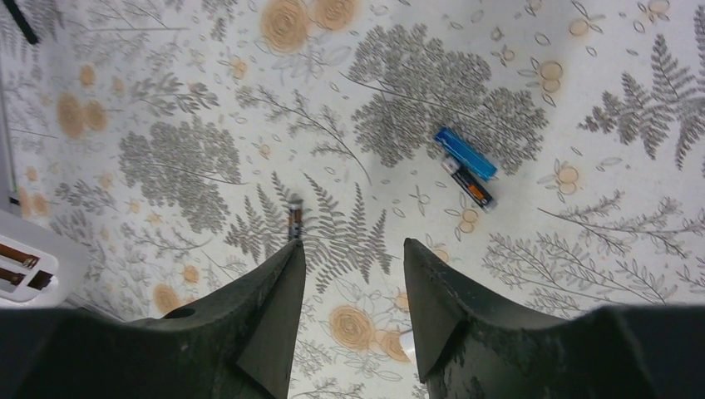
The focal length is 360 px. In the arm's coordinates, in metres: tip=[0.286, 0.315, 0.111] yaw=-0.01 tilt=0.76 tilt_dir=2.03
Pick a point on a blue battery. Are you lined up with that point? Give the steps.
Blue battery: at (459, 149)
Going straight down, the gripper lands at: (418, 198)
Error right in the image ≈ 0.027 m
Error up in the image ≈ 0.034 m
Image right, in the arm's axes = (cos(yaw), sin(yaw)) = (cos(-0.01), sin(-0.01)) = (1.000, -0.010)
Image up, in the arm's axes = (-sin(yaw), cos(yaw)) = (0.010, 1.000)
Move = error right × image right + error up × image up = 0.027 × (1.000, -0.010) + 0.034 × (0.010, 1.000) = (0.027, 0.034) m
Goal = tip + move = (0.286, 0.315) + (0.027, 0.034) = (0.313, 0.349) m
Distance to move = √(0.027² + 0.034²) = 0.043 m
Lined up (within 0.02 m)? 0.043 ≥ 0.02, so no
